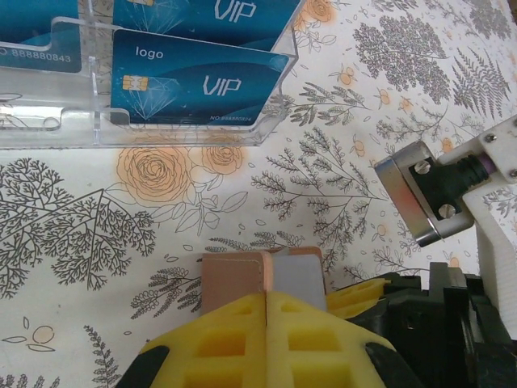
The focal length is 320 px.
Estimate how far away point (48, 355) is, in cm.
13.2
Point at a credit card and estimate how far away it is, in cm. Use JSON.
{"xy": [170, 80], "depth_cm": 15.2}
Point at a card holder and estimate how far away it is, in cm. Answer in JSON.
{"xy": [54, 107], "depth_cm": 15.4}
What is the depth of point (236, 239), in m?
0.185
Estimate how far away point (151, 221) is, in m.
0.165
